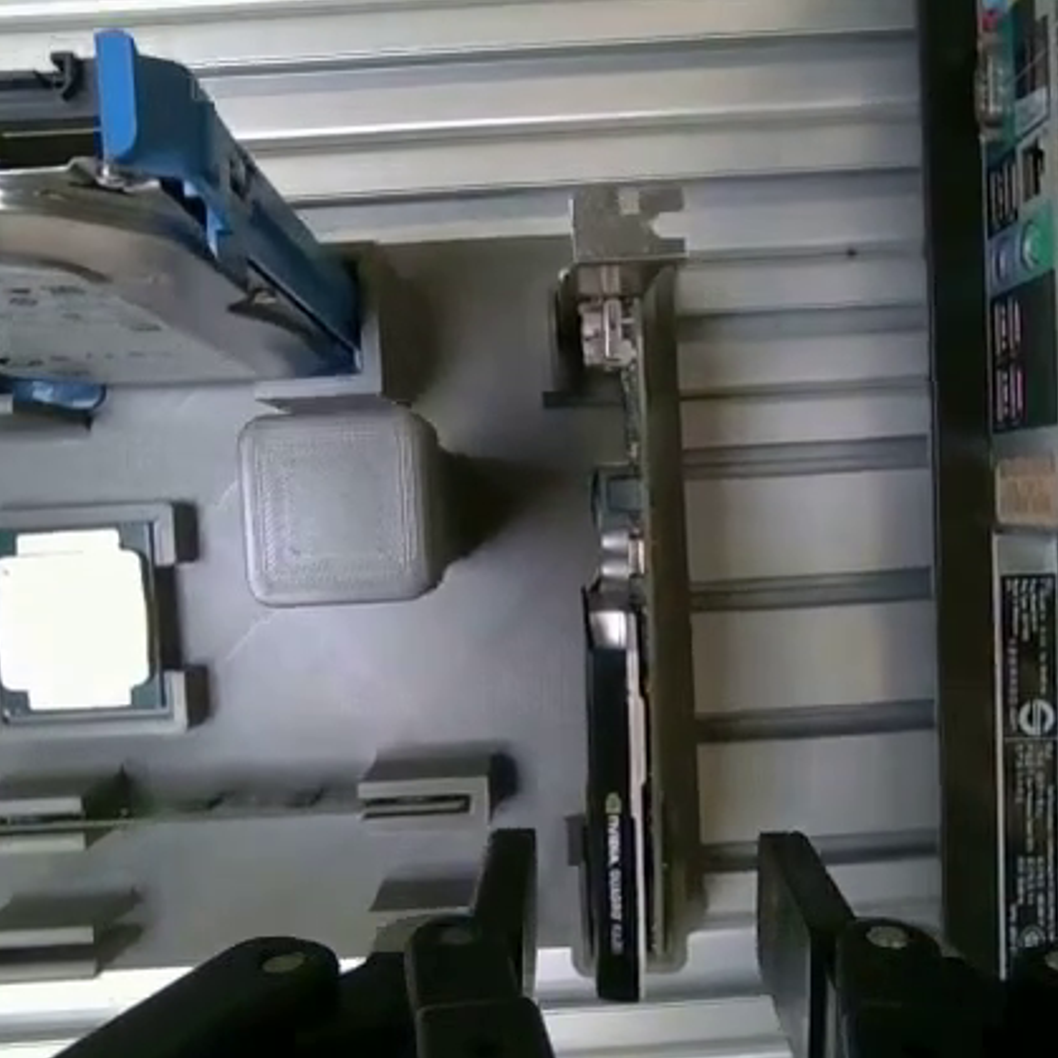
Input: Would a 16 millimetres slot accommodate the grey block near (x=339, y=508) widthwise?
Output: no
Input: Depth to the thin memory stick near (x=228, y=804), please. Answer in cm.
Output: 28.5 centimetres, roughly.
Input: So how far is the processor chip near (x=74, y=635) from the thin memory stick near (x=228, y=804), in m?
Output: Somewhere around 0.064 metres.
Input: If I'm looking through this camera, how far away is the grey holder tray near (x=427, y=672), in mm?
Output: About 288 millimetres from the camera.
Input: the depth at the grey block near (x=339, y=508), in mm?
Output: The camera is 148 millimetres from the grey block near (x=339, y=508).
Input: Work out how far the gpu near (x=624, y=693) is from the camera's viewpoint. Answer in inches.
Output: Roughly 8.5 inches.
